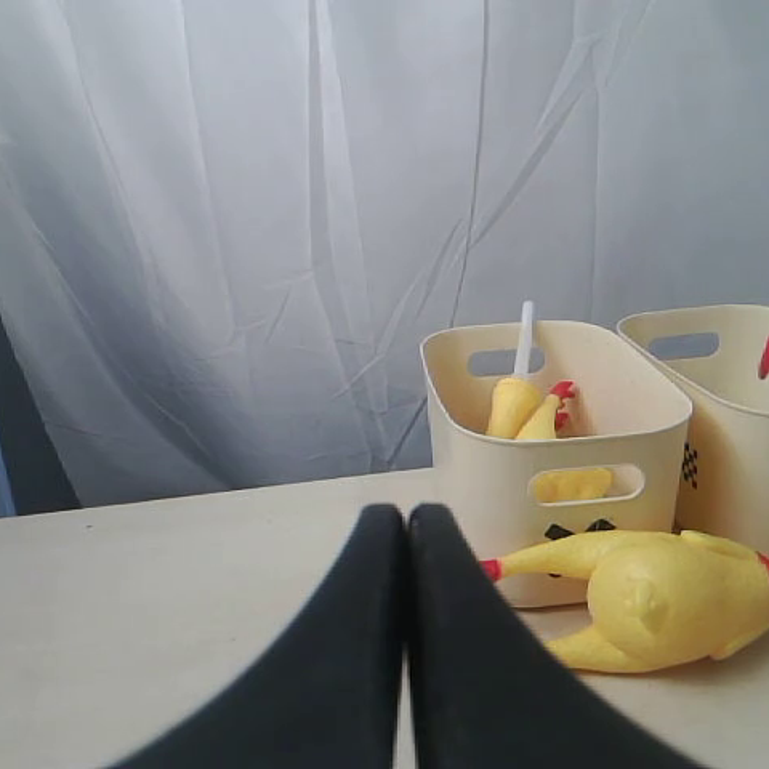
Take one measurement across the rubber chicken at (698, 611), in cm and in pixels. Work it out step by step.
True size ~ 7.9 cm
Edges: (698, 532), (698, 659)
Size in the image = 659 - 532 = 127 px
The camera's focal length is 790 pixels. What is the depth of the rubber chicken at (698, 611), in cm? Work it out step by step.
Distance from the camera = focal length * true size / size in the image = 790 * 7.9 / 127 = 49.1 cm
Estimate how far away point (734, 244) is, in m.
0.913
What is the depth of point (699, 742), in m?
0.466
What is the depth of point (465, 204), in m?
0.843
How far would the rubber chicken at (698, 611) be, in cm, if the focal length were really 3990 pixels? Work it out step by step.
Distance from the camera = focal length * true size / size in the image = 3990 * 7.9 / 127 = 248.2 cm
